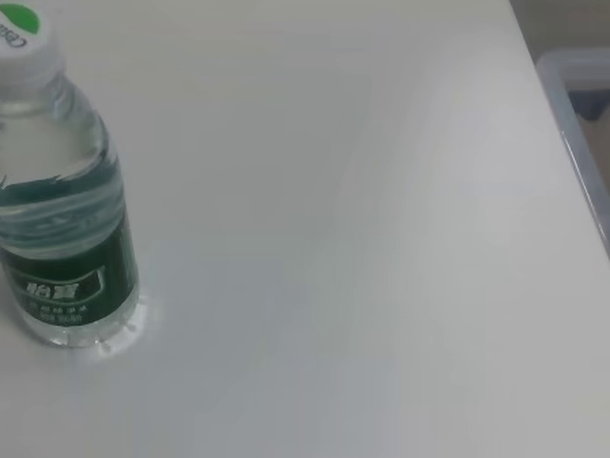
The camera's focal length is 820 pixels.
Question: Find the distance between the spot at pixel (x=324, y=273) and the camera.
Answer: about 45.3cm

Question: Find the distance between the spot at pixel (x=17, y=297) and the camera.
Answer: about 38.7cm

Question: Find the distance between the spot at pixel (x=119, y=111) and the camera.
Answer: about 52.4cm

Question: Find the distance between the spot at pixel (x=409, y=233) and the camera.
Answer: about 47.4cm

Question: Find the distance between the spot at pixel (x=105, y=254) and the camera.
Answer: about 36.4cm

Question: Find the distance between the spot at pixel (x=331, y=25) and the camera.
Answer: about 58.8cm

